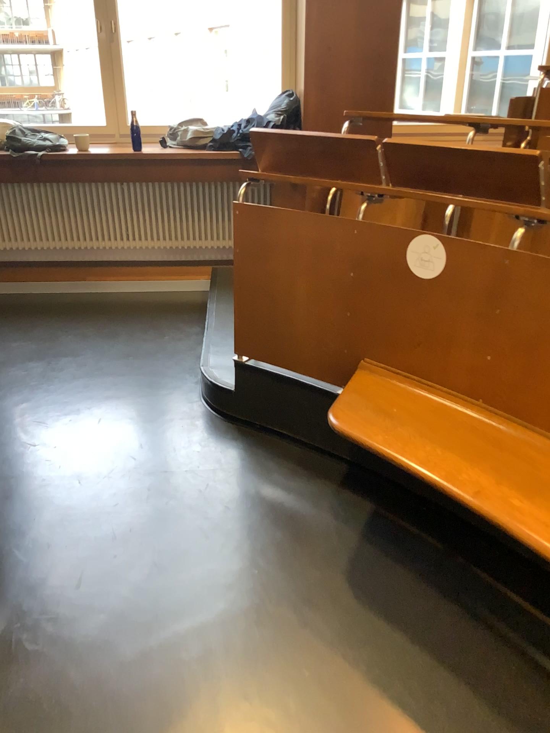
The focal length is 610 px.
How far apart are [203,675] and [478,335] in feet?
4.12

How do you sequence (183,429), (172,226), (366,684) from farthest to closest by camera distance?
(172,226) → (183,429) → (366,684)

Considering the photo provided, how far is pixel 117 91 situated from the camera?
14.6 feet

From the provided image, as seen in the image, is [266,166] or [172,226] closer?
[266,166]

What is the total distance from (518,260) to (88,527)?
5.45ft

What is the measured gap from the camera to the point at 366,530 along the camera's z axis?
2.14 meters

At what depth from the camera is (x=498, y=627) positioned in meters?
1.76

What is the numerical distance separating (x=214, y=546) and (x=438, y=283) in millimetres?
1148

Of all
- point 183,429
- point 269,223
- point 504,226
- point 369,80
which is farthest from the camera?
point 369,80

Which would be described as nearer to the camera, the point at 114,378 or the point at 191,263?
the point at 114,378

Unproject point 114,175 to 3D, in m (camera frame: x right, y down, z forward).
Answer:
(-1.09, -1.26, 4.14)

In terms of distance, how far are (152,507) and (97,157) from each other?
9.03 feet

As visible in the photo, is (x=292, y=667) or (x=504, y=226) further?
(x=504, y=226)

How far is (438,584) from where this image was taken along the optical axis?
6.28 feet

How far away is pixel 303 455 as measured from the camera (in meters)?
2.56

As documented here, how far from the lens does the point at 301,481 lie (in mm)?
2400

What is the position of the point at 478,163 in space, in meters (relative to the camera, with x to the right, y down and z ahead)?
(0.62, -0.59, 1.83)

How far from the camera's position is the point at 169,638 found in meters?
1.73

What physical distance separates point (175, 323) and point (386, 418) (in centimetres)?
226

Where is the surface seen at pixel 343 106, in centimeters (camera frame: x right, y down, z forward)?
(46, -164, 395)

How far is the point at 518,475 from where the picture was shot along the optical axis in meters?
1.62

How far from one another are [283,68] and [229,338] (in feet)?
8.09

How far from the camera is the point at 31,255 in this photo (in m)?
4.54
